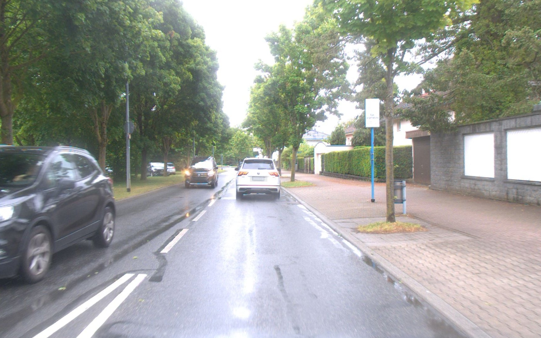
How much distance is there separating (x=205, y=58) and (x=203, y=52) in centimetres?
51

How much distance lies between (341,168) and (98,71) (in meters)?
24.6

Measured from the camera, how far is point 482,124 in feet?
54.1

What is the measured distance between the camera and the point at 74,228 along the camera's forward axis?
7.09m

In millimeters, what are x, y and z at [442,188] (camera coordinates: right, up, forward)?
(6812, -724, 19945)

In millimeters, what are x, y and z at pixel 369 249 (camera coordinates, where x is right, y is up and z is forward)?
(1702, -1329, 8715)

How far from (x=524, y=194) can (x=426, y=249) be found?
280 inches

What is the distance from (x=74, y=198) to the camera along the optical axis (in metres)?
7.06

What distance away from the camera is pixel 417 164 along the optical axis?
2809 centimetres

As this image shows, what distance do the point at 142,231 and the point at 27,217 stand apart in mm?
4247

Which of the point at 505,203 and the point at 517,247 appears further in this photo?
the point at 505,203

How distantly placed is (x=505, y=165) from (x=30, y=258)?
13325 mm

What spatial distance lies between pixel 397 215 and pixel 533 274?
21.6ft

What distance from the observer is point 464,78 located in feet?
53.7

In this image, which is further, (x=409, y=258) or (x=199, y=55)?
(x=199, y=55)

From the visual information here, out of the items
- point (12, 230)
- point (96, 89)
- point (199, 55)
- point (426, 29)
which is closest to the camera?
point (12, 230)

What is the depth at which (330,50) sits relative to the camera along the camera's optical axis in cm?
2064

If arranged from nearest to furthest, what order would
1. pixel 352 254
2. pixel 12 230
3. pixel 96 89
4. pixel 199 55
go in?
1. pixel 12 230
2. pixel 352 254
3. pixel 96 89
4. pixel 199 55

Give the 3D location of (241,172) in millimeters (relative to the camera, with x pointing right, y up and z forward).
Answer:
(-1146, -111, 19693)

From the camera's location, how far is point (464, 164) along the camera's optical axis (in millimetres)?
18032

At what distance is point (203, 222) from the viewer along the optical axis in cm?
1216

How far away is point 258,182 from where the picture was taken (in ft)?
63.8

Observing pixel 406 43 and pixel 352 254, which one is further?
pixel 406 43
